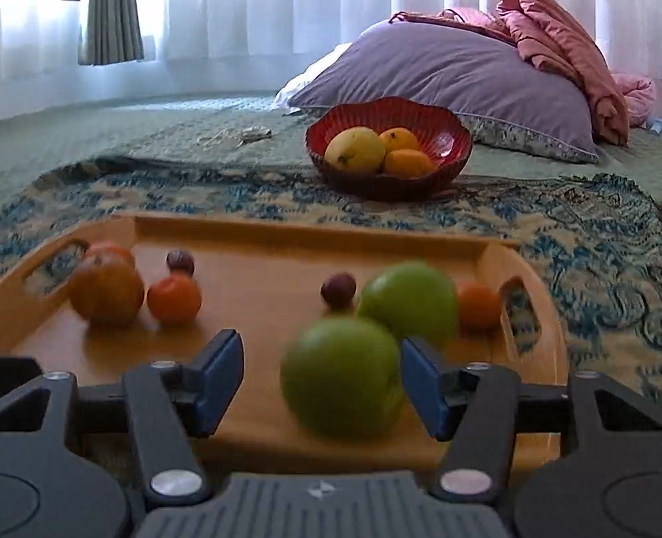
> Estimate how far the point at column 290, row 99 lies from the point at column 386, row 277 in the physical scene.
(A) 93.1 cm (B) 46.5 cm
A
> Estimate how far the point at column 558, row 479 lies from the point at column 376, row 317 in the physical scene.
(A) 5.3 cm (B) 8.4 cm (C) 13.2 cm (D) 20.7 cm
D
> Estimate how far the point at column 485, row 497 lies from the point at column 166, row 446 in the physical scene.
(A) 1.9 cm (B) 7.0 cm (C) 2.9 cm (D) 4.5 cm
D
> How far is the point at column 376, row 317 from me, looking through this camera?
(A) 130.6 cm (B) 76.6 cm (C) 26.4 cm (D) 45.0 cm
C
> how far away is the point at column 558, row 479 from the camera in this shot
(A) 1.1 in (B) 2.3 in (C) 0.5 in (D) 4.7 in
B
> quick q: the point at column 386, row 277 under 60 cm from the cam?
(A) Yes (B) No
A
